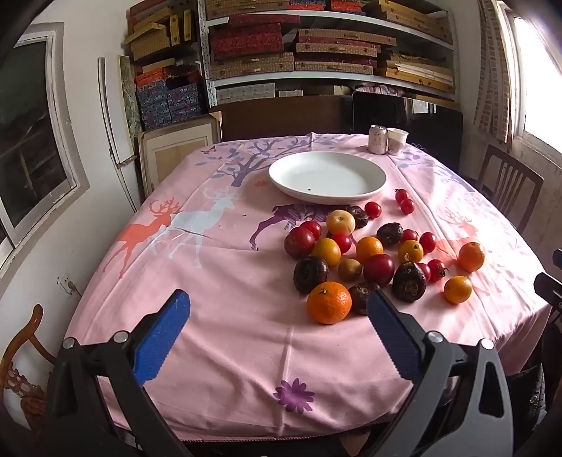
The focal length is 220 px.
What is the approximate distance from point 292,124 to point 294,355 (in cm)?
138.3

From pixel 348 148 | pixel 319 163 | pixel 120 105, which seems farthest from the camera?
pixel 120 105

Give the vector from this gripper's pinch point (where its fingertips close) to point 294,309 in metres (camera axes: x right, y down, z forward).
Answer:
(0.019, 0.050, 0.095)

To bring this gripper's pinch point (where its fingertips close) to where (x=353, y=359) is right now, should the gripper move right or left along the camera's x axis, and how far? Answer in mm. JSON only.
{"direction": "right", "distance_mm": 69}

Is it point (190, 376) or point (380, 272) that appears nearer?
point (190, 376)

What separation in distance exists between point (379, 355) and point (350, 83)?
163.2 centimetres

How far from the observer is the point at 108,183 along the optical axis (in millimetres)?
1061

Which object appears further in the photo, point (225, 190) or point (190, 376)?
point (225, 190)

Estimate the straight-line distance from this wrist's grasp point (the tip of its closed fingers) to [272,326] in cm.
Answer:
9.8

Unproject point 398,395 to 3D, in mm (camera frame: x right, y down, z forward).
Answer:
(105, 143, 126)

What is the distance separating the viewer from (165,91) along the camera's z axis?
118.1cm

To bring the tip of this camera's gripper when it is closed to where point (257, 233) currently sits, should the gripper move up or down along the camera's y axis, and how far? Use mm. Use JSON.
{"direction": "up", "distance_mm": 32}

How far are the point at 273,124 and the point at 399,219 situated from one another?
1190mm

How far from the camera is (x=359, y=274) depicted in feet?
0.81

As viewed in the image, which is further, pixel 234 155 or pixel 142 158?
pixel 142 158

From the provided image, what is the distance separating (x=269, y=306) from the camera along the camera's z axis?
0.23 meters

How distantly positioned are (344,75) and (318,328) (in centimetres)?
150.3

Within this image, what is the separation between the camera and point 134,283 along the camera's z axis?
9.83 inches

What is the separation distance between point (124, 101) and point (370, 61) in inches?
69.56

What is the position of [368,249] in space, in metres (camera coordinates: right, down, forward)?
(0.116, 0.022, 0.259)

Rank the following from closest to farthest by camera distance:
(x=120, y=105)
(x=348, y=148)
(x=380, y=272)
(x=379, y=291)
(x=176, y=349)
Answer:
1. (x=379, y=291)
2. (x=176, y=349)
3. (x=380, y=272)
4. (x=348, y=148)
5. (x=120, y=105)

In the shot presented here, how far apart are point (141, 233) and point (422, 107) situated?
5.532ft

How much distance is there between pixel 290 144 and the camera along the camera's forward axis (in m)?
0.72

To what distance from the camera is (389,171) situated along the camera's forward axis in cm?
51.3

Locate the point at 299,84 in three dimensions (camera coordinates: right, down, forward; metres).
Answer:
(0.149, -1.020, 1.245)

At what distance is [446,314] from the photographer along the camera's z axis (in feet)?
0.59

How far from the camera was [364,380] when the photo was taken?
14.6 cm
